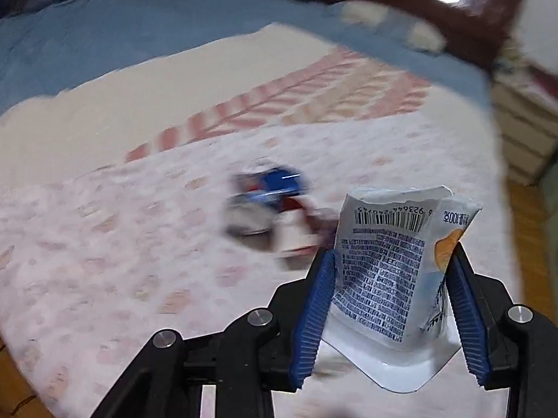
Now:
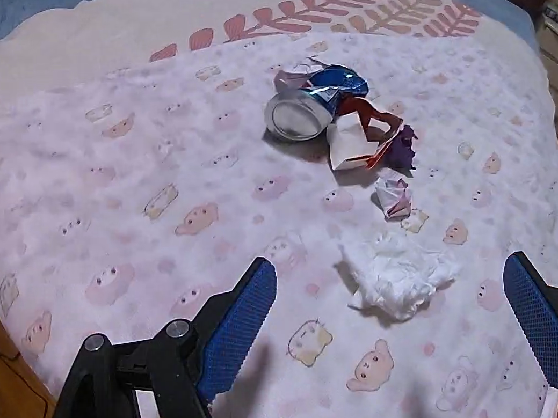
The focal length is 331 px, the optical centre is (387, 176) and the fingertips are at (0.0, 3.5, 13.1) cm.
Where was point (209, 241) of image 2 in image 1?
[184, 319]
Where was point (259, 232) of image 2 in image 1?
[221, 312]
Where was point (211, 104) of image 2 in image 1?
[181, 202]
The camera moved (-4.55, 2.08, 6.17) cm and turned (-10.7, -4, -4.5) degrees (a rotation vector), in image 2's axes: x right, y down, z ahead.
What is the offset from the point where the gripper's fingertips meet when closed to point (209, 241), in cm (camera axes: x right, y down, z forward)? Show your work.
Match in image 1: (184, 319)
Lens distortion: too large to triangulate
Estimated depth ≈ 18.4 cm
Right of the camera ≈ -11.2 cm
Down from the camera ≈ 4.1 cm
Offset = (right, down, depth) − fingertips = (-11.2, 4.1, 18.4) − (0.0, 3.5, 13.1) = (-11.2, 0.6, 5.3) cm
Would closing now pinch that exact spot? no
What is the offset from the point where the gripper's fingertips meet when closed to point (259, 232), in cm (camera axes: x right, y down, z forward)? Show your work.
Match in image 1: (221, 312)
Lens distortion: too large to triangulate
Estimated depth ≈ 20.4 cm
Right of the camera ≈ -8.4 cm
Down from the camera ≈ 3.7 cm
Offset = (right, down, depth) − fingertips = (-8.4, 3.7, 20.4) − (0.0, 3.5, 13.1) = (-8.4, 0.2, 7.3) cm
Would closing now pinch that exact spot? no
